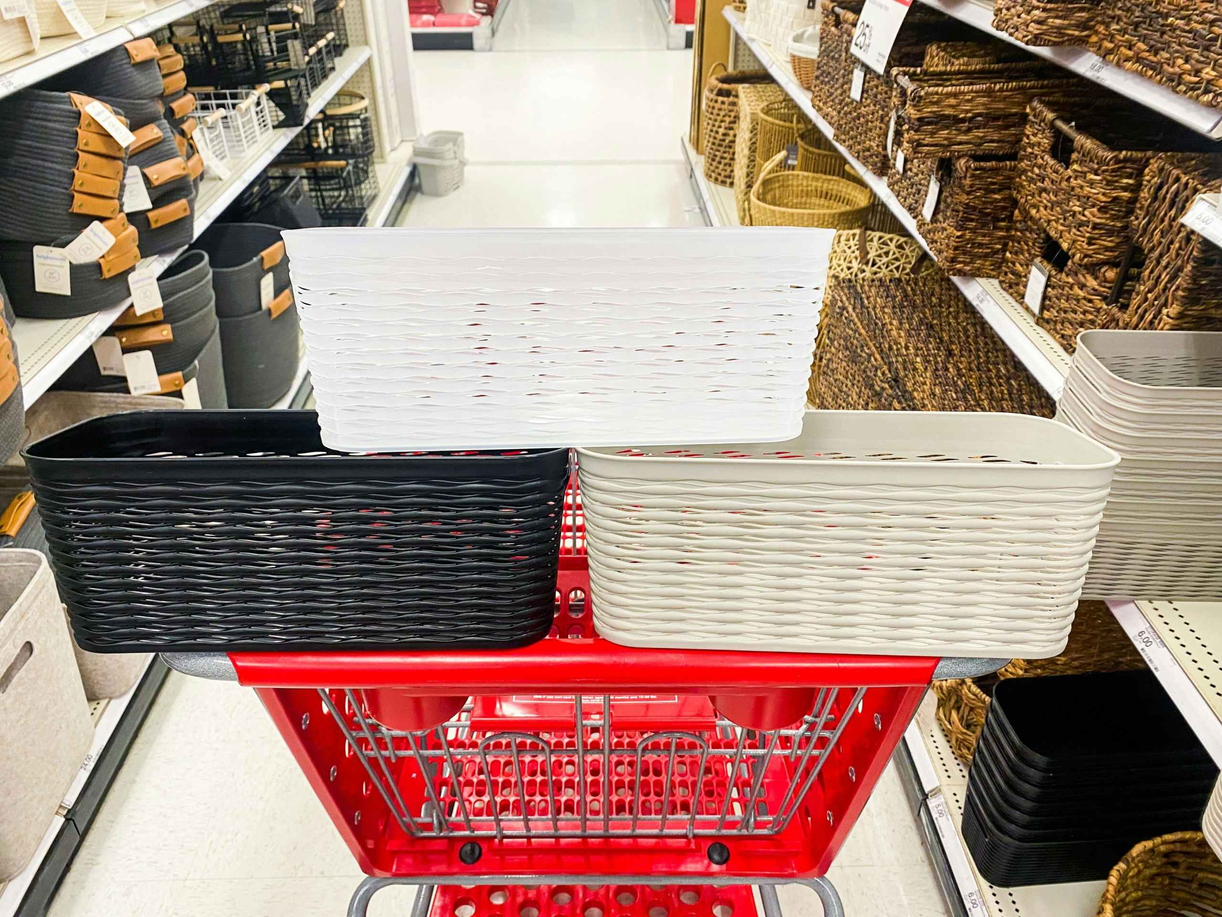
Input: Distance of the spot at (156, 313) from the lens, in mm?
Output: 1998 mm.
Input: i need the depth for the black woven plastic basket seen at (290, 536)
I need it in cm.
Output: 82.2 cm.
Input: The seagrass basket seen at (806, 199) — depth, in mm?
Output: 2963 mm.
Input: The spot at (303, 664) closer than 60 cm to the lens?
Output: No.
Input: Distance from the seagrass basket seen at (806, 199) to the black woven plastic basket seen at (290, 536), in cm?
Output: 237.6 cm.
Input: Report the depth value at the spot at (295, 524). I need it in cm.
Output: 81.8 cm.
